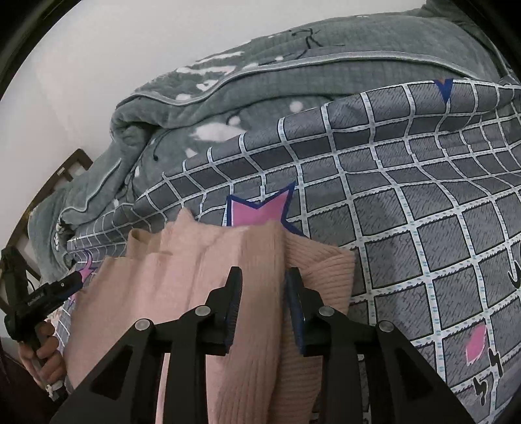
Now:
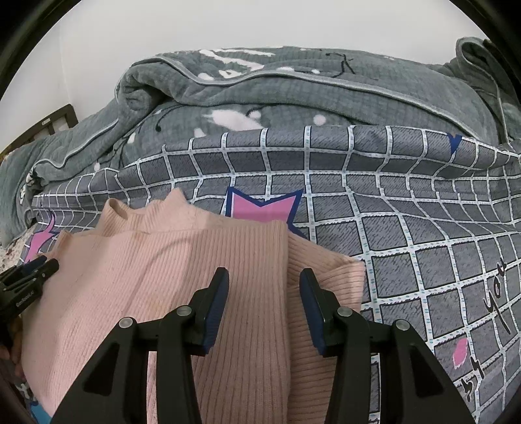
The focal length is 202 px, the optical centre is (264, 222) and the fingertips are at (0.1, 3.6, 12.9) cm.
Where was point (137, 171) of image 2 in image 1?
[148, 200]
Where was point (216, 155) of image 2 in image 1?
[208, 170]
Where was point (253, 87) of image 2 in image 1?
[225, 95]
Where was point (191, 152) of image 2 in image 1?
[187, 173]
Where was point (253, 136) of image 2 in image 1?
[233, 145]
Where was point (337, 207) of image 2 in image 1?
[329, 192]
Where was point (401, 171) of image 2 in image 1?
[397, 135]
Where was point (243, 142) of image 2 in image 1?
[225, 153]
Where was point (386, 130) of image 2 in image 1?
[362, 98]
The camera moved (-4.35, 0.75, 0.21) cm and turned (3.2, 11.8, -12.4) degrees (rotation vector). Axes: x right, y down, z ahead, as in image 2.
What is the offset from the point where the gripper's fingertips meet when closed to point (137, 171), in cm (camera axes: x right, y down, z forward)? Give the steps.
In image 1: (148, 200)
Lens distortion: too large to triangulate
Estimated depth ≈ 22.2 cm
Right of the camera ≈ -16.9 cm
Down from the camera ≈ -6.8 cm
Offset = (right, down, depth) − fingertips = (-16.9, -6.8, 22.2) − (0.1, 3.6, 12.9) = (-17.0, -10.4, 9.3) cm
Is that point where the fingertips would close? no
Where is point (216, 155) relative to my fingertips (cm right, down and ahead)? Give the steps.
In image 1: (208, 170)
Lens distortion: small
With the camera's turn undone = (208, 170) rotated by (-3.2, -11.8, 12.4) degrees = (174, 162)
Shift in x = 174 − 216 = -42 px
Pixels from centre = 174 − 264 = -90 px
Depth = (focal length × move right − pixels from centre × move ahead) / shift = (202 × (-4.35) − (-90) × 0.21) / (-42) = (-878.7 − (-18.9)) / (-42) = -859.8 / (-42) = 20.5 cm
Right of the camera ≈ -5.2 cm
Down from the camera ≈ -7.3 cm
Offset = (right, down, depth) − fingertips = (-5.2, -7.3, 20.5) − (0.1, 3.6, 12.9) = (-5.3, -10.9, 7.6) cm
Is that point where the fingertips would close? no
